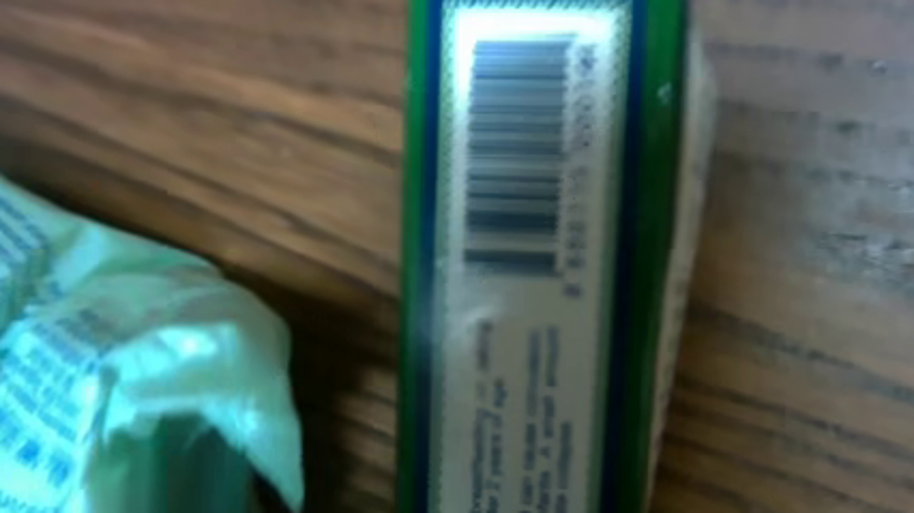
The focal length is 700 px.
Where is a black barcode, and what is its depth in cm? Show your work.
Pixel: (518, 91)
Edge pixels: (507, 272), (524, 37)
Span in the image = sqrt((524 - 507)^2 + (272 - 37)^2) = 236 px
Actual span ≈ 2.2 cm
Depth = focal length * actual span / span in the image = 700 * 2.2 / 236 = 6.5 cm
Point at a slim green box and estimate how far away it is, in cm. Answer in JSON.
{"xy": [561, 104], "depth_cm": 6.5}
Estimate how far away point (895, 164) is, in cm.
8.7
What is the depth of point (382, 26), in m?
0.102
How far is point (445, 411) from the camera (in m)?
0.072
